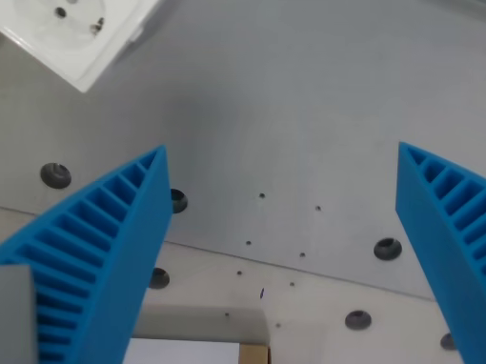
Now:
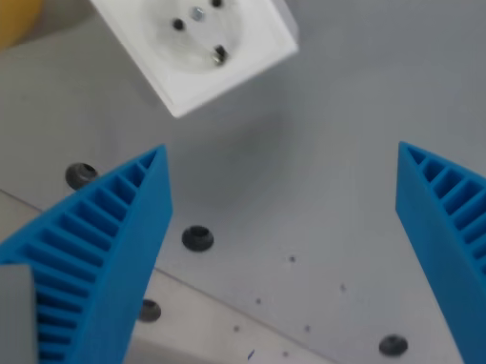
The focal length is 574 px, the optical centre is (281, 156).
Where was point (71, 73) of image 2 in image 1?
[11, 88]
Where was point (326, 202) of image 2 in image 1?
[269, 134]
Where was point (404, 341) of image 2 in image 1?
[398, 243]
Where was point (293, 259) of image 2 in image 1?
[263, 195]
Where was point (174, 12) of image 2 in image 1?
[53, 3]
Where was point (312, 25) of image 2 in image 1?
out of view
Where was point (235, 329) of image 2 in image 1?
[239, 273]
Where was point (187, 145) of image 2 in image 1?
[129, 120]
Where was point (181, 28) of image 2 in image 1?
[64, 14]
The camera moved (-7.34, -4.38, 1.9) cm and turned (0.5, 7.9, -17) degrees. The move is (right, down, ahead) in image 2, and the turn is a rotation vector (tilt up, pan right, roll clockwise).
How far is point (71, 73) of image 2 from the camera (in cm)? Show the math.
In image 1: (11, 88)
Lens distortion: small
With the camera's turn undone = (11, 88) rotated by (-0.5, -7.9, 17) degrees = (-57, -6)
Shift in x = -57 − 71 = -128 px
Pixels from centre = -57 − 281 = -338 px
Depth = (focal length × move right − pixels from centre × move ahead) / shift = (574 × (-7.34) − (-338) × 1.9) / (-128) = (-4213.16 − (-642.2)) / (-128) = -3570.96 / (-128) = 27.9 cm
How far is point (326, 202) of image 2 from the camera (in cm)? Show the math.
In image 1: (269, 134)
Lens distortion: small
With the camera's turn undone = (269, 134) rotated by (-0.5, -7.9, 17) degrees = (197, 124)
Shift in x = 197 − 326 = -129 px
Pixels from centre = 197 − 281 = -84 px
Depth = (focal length × move right − pixels from centre × move ahead) / shift = (574 × (-7.34) − (-84) × 1.9) / (-129) = (-4213.16 − (-159.6)) / (-129) = -4053.56 / (-129) = 31.4 cm
